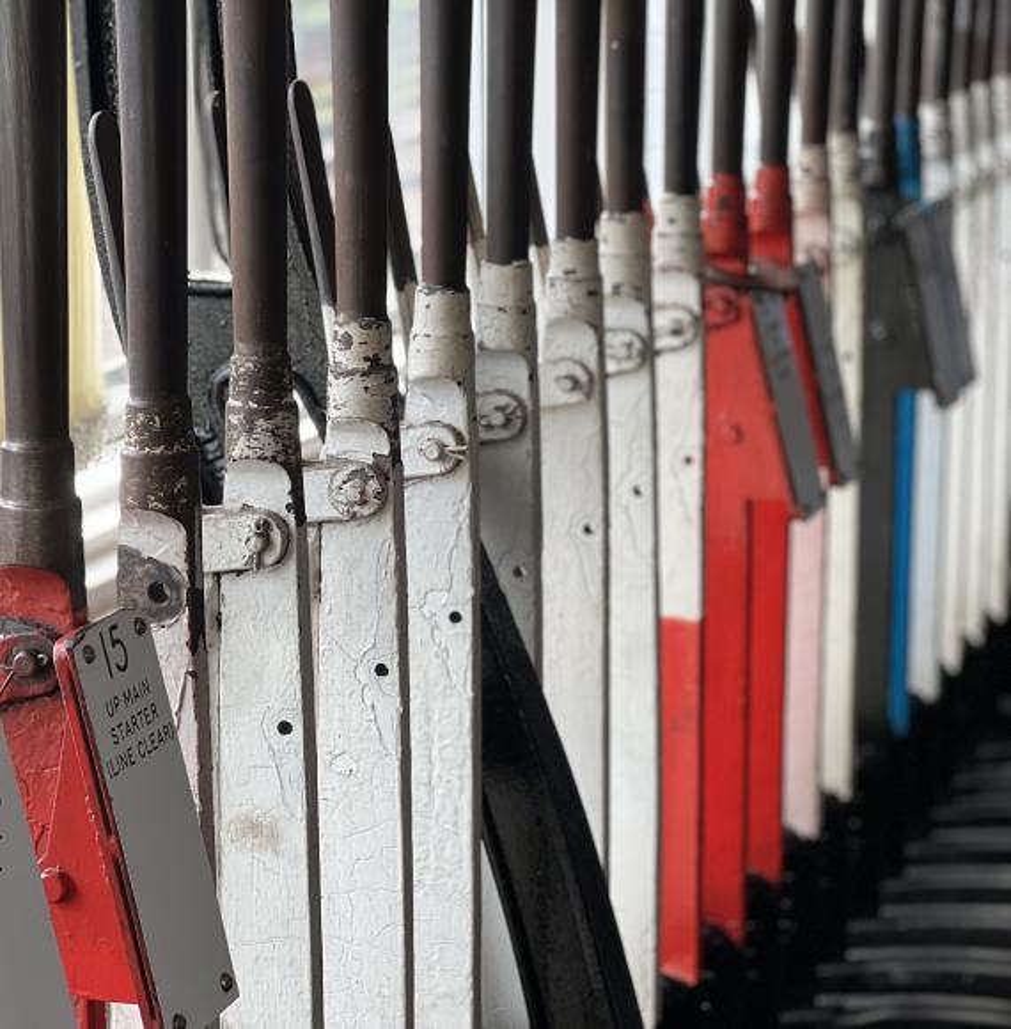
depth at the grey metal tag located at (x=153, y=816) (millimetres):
1790
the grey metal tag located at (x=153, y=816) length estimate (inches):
9.1
